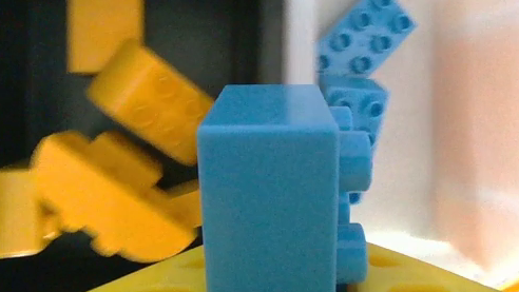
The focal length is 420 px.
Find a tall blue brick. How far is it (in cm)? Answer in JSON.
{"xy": [267, 211], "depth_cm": 5.8}
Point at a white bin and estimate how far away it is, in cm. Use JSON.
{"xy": [479, 63], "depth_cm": 21.2}
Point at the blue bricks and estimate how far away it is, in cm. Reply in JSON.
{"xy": [366, 37], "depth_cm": 21.7}
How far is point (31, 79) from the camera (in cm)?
19.8
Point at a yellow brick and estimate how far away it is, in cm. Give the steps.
Pixel: (132, 94)
Edge pixels: (135, 134), (179, 72)
Size in the image = sqrt((179 - 135)**2 + (134 - 72)**2) = 76 px
Actual size ~ 3.4 cm
Distance = focal length * actual size / size in the image = 420 * 3.4 / 76 = 18.8 cm
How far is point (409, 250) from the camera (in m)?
0.235
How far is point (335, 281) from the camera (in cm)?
6.7
